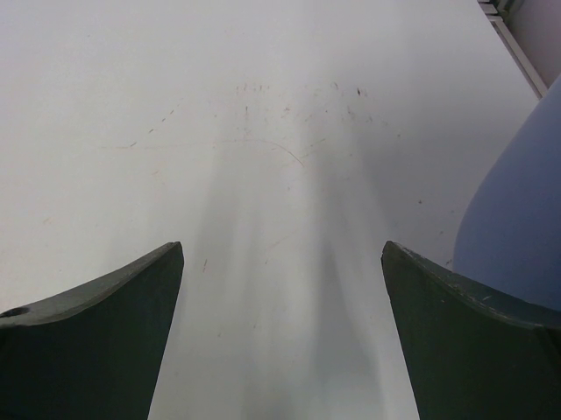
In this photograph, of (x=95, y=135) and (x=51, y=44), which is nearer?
(x=95, y=135)

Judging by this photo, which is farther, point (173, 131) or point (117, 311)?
point (173, 131)

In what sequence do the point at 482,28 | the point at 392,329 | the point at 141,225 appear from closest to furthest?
1. the point at 392,329
2. the point at 141,225
3. the point at 482,28

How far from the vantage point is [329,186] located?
25.9 centimetres

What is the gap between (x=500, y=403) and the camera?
0.072m

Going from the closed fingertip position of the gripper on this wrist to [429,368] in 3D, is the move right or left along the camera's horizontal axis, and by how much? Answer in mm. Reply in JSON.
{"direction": "right", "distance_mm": 44}

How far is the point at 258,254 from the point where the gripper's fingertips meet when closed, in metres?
0.080

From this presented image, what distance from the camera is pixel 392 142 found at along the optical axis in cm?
28.6

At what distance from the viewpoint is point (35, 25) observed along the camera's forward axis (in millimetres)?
365

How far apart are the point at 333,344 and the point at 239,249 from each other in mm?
84

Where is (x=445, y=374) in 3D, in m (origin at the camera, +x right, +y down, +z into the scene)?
(0.043, 0.044, 0.091)

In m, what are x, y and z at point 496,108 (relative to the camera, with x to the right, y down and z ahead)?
(0.195, -0.096, 0.312)

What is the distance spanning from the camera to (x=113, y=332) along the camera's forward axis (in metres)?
0.091

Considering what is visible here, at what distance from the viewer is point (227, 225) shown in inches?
9.39

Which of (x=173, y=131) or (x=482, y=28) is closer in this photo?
(x=173, y=131)

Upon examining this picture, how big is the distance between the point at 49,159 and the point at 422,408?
0.297 metres

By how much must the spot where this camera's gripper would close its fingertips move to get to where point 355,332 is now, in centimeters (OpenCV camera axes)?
(4.3, 5.4, 5.2)

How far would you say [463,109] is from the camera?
31.1 centimetres

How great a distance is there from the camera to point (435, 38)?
0.374 metres

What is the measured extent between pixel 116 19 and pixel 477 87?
1.273ft

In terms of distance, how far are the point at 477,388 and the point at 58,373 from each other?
0.090 metres

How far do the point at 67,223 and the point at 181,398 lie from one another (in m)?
0.144

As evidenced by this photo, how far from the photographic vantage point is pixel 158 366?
0.401 feet

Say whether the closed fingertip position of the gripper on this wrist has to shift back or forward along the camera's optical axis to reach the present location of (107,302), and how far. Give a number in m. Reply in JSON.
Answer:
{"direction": "back", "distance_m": 0.061}

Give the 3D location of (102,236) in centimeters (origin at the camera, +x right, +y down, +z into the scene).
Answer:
(-12.4, 1.6, 23.1)

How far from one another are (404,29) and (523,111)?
158mm

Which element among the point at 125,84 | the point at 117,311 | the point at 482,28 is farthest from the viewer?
the point at 482,28
